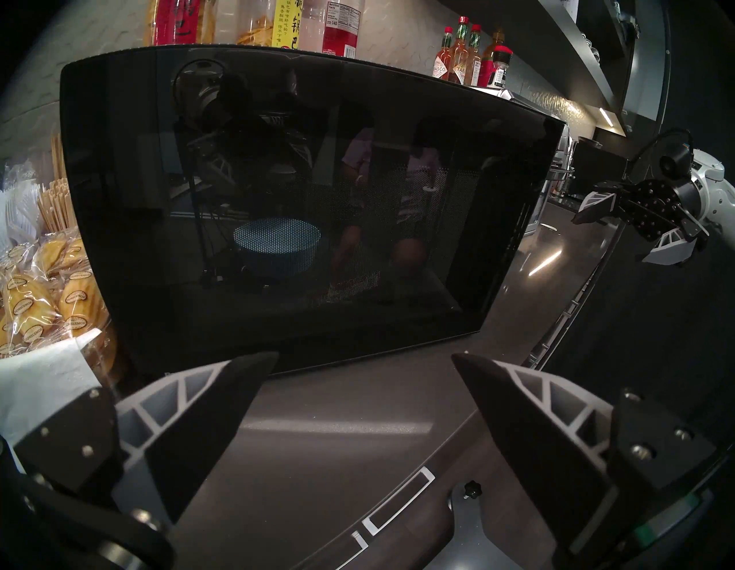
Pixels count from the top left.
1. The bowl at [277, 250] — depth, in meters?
About 0.223 m
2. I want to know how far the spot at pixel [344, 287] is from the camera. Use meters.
About 0.270 m
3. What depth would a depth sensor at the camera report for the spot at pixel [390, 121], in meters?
About 0.196 m
